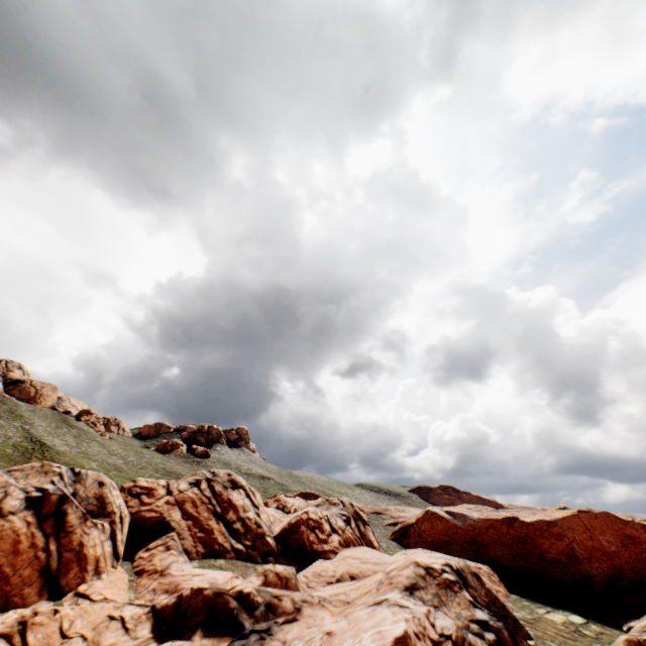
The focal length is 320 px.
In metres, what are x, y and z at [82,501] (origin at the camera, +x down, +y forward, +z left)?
(13.33, 24.17, 18.02)

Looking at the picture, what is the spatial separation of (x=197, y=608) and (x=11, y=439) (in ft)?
152

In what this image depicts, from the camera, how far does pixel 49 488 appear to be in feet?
71.8

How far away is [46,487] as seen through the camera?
2186 cm

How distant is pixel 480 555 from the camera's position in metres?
44.7

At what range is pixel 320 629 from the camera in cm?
1667

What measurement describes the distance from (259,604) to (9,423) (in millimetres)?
55796

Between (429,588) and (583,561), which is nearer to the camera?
(429,588)

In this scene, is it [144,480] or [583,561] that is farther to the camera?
[583,561]

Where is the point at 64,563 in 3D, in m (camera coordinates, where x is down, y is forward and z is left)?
(14.89, 19.98, 16.02)

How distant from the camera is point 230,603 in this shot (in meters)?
18.6

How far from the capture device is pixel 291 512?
4697 centimetres

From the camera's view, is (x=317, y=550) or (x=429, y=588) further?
(x=317, y=550)

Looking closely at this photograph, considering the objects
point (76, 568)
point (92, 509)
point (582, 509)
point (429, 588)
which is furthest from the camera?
point (582, 509)

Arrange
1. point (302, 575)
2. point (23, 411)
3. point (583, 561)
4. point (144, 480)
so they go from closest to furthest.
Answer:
1. point (302, 575)
2. point (144, 480)
3. point (583, 561)
4. point (23, 411)

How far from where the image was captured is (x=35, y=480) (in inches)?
873

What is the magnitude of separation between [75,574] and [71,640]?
6058 millimetres

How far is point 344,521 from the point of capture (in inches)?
1505

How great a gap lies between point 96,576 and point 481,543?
45.5 m

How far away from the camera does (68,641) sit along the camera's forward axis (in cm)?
1523

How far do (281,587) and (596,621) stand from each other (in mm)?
33094

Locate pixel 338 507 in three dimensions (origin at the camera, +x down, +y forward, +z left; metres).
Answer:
(23.20, 40.69, -1.97)

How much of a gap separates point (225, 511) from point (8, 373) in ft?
226
